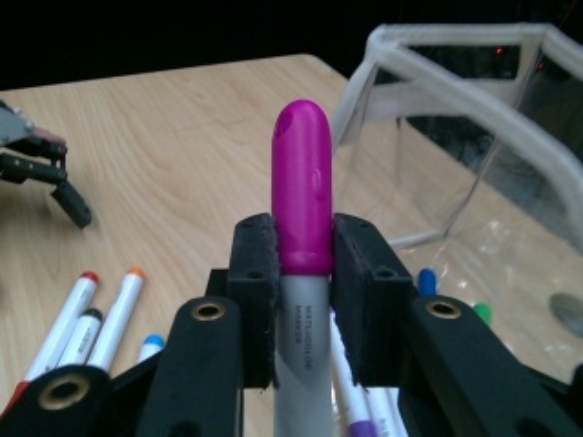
> A bar sliding in from the right side of the image would reach which one last, the magenta-capped marker at (303,212) or the blue-capped marker at (427,277)?
the magenta-capped marker
> Which way does the blue-capped marker at (427,277) slide in the picture if it's pulled away from the magenta-capped marker at (303,212), right or left?
right
> Advising a photographer using on-camera flash on two matching objects: which risks being underexposed, the blue-capped marker at (427,277) or the magenta-capped marker at (303,212)?
the blue-capped marker
